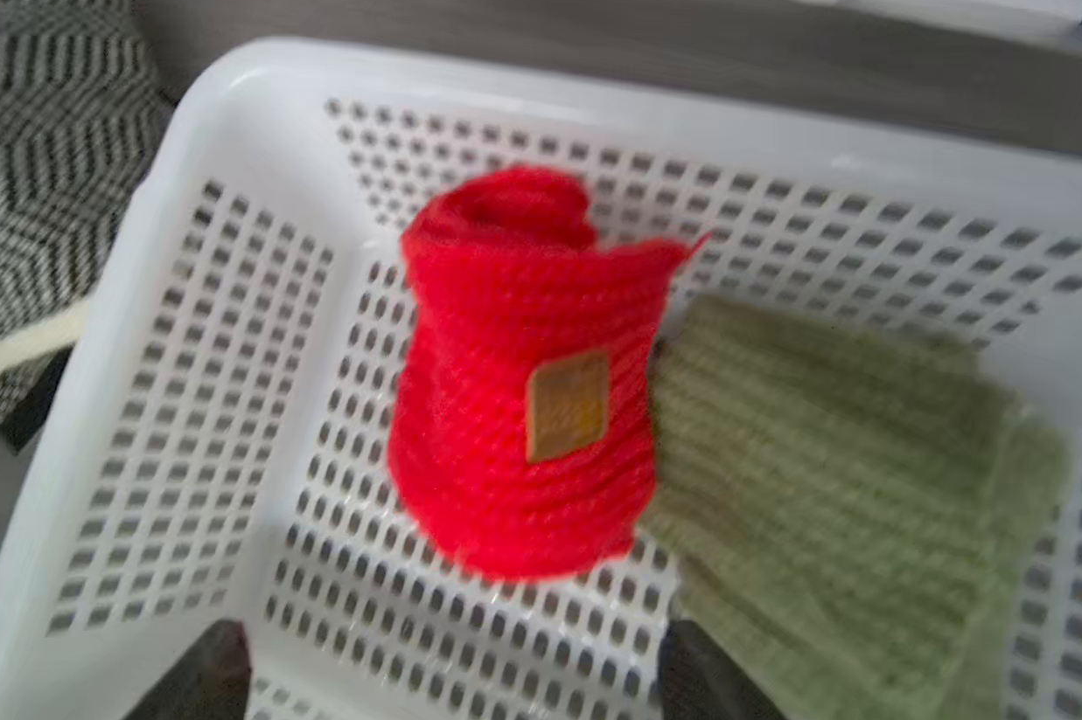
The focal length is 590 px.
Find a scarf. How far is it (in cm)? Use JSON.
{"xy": [518, 375], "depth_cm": 18.7}
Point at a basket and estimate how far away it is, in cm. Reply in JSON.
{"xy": [93, 510], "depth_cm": 20.5}
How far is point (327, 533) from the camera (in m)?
0.283
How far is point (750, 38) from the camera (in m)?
0.296
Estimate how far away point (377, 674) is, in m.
0.269
